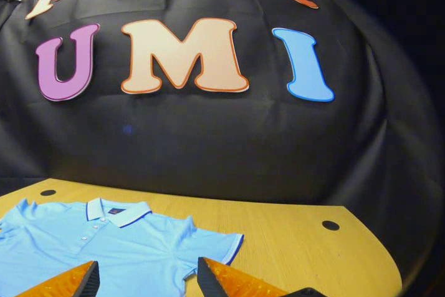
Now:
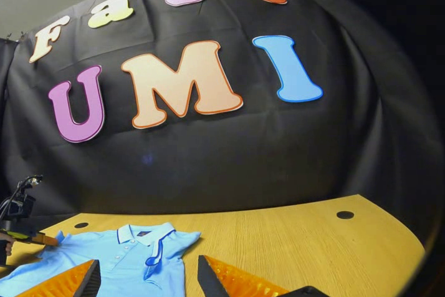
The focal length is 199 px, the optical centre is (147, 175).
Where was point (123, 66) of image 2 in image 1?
[124, 28]
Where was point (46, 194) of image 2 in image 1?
[15, 155]
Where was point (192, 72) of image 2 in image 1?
[199, 45]
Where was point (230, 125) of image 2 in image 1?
[230, 107]
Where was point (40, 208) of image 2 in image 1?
[8, 168]
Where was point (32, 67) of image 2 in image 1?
[27, 23]
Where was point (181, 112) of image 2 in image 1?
[178, 83]
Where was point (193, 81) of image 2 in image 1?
[199, 54]
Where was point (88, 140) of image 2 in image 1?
[68, 99]
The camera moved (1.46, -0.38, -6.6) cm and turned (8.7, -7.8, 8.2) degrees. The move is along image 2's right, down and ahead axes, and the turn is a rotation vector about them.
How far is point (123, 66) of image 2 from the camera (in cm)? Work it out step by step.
Match in image 1: (124, 28)
Lens distortion: too large to triangulate
Depth ≈ 62.9 cm
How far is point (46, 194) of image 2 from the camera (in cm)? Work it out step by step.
Match in image 1: (15, 155)
Lens distortion: too large to triangulate
Depth ≈ 85.4 cm
